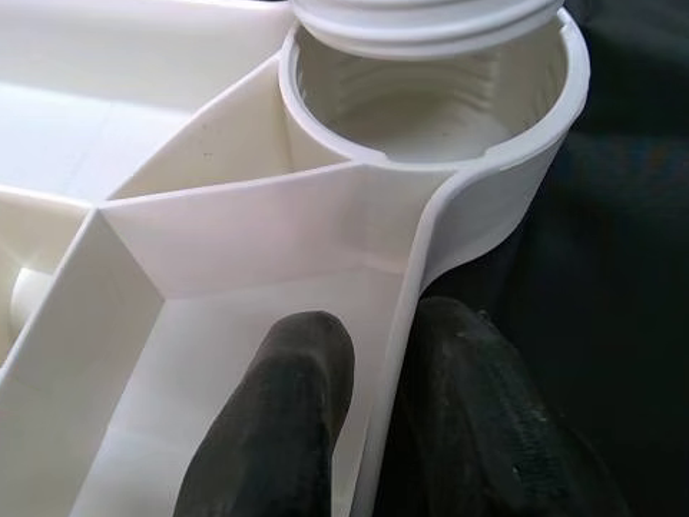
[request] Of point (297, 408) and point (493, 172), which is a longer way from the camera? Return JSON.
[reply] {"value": "point (493, 172)"}
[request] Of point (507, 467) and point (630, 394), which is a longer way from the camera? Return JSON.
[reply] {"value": "point (630, 394)"}
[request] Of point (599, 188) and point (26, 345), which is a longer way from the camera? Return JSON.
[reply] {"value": "point (599, 188)"}
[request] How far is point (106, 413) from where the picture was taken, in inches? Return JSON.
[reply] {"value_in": 4.8}
